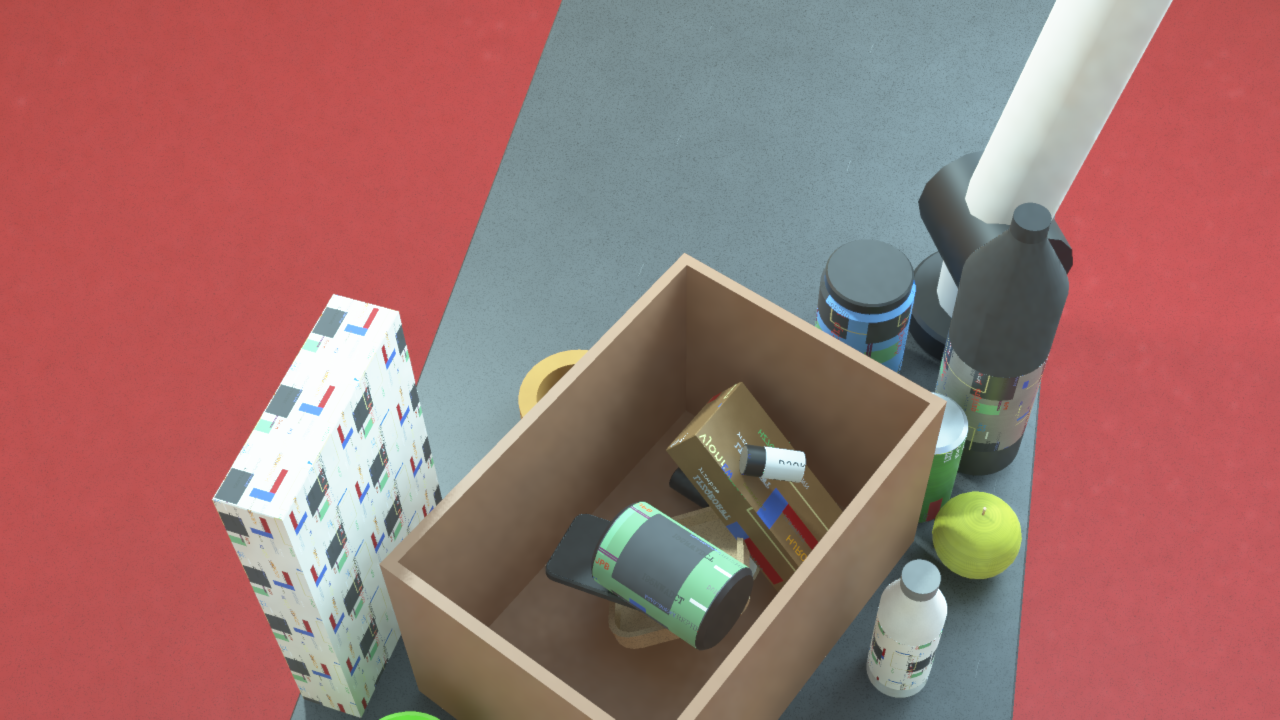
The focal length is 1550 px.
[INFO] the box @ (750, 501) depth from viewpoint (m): 1.30
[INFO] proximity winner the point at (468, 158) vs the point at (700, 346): point at (700, 346)
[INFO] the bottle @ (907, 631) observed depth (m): 1.23
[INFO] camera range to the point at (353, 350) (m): 1.14
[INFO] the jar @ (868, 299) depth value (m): 1.40
